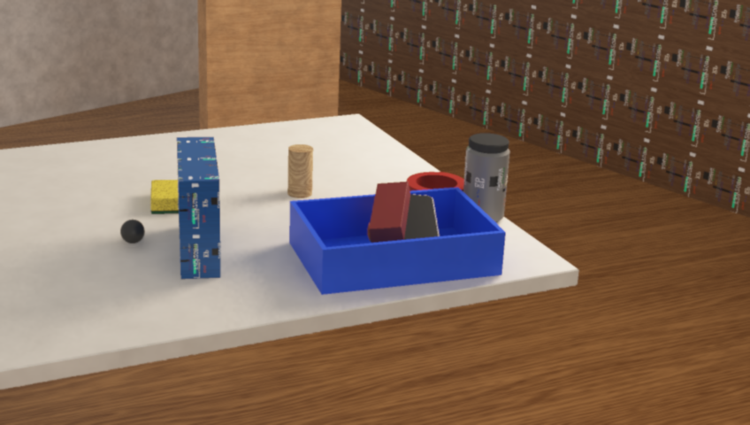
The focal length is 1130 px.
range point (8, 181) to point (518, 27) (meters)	3.56
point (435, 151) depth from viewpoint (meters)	5.23
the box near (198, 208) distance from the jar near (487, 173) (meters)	0.53
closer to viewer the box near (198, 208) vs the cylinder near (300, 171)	box
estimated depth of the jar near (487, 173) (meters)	1.96
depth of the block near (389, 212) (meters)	1.80
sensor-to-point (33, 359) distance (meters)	1.51
